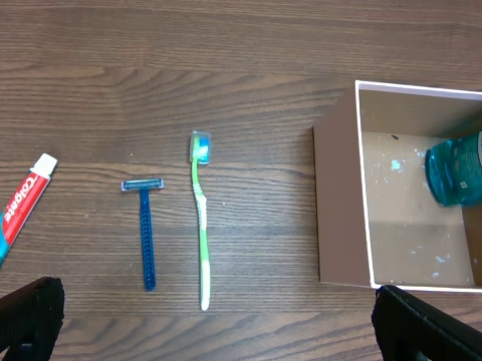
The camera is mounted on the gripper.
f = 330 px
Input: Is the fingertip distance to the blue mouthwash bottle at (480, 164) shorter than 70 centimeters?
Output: yes
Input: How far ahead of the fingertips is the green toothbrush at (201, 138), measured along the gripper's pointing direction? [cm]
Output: roughly 28.0 centimeters
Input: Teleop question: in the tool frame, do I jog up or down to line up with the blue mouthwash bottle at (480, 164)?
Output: down
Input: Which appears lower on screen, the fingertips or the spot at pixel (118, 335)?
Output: the spot at pixel (118, 335)
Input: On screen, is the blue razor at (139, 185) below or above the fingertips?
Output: above
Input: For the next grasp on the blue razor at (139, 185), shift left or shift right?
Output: left
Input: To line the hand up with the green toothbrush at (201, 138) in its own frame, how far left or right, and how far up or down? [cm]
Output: 1.8 centimeters left / 4.7 centimeters down
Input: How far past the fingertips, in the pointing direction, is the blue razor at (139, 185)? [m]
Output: roughly 0.234 meters
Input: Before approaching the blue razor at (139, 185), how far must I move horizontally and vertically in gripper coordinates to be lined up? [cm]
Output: 8.1 centimeters left / 8.1 centimeters down
